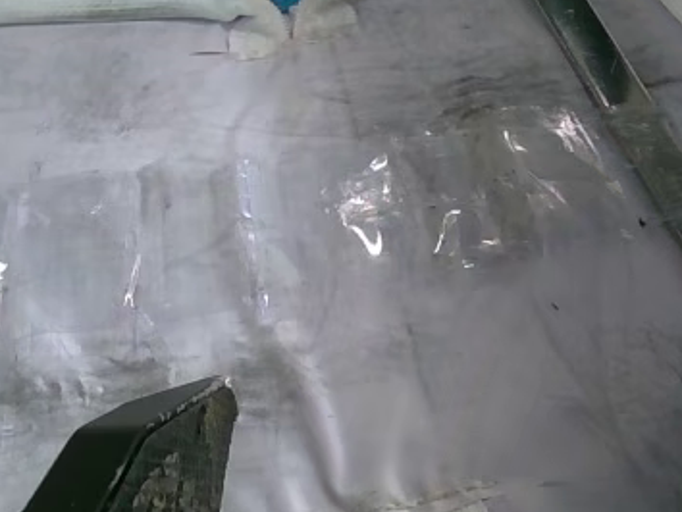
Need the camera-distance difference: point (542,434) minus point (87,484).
Point (542,434) sits 2.5 centimetres further back.
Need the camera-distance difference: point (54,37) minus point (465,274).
Point (54,37) sits 6.4 centimetres further back.
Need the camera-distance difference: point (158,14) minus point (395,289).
Point (158,14) sits 6.8 centimetres further back.
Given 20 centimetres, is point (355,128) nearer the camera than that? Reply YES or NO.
YES.
